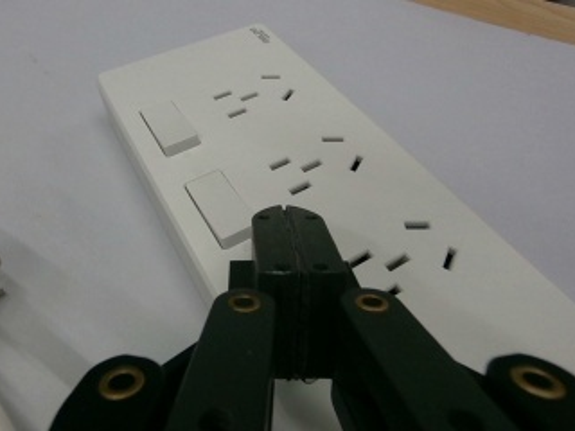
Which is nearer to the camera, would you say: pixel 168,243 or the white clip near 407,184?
not in frame

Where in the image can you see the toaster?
toaster not visible

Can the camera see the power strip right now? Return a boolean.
true

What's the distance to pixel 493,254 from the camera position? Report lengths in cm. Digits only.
12.1

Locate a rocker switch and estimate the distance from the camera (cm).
223,211, 12.2 centimeters

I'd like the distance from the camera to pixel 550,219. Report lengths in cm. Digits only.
16.1

